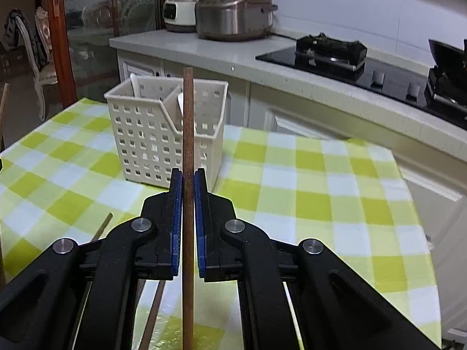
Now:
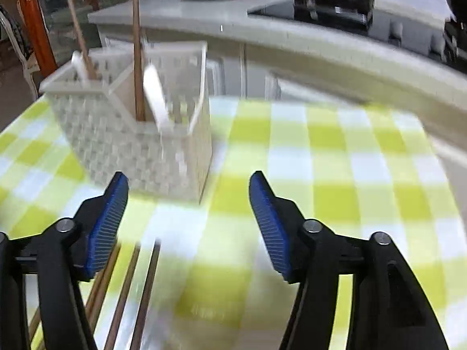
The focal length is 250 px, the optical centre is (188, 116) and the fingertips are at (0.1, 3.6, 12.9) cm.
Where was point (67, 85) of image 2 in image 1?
[128, 98]
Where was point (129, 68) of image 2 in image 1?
[175, 90]
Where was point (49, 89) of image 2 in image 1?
[113, 98]
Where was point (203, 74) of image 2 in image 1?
[224, 104]
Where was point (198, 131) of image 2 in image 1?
[215, 145]
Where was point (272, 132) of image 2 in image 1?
[267, 154]
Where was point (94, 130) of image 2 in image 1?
[141, 135]
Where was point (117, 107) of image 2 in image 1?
[165, 117]
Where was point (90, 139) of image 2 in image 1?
[134, 143]
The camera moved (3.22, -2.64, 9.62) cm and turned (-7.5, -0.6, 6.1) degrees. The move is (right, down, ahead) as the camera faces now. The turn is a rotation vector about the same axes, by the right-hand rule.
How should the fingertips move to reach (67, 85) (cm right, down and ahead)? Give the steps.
Match in image 1: (128, 98)
Lens distortion: too large to triangulate
Depth by eye ≈ 20.1 cm
Right of the camera ≈ -10.7 cm
Down from the camera ≈ -2.7 cm
From the fingertips = (right, down, depth) − fingertips = (-10.7, -2.7, 20.1) − (0.1, 3.6, 12.9) = (-10.8, -6.3, 7.2) cm
Between the fingers? no
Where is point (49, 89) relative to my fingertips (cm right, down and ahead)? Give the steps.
Match in image 1: (113, 98)
Lens distortion: too large to triangulate
Depth by eye ≈ 20.6 cm
Right of the camera ≈ -12.9 cm
Down from the camera ≈ -2.6 cm
From the fingertips = (right, down, depth) − fingertips = (-12.9, -2.6, 20.6) − (0.1, 3.6, 12.9) = (-13.0, -6.2, 7.7) cm
Between the fingers? no
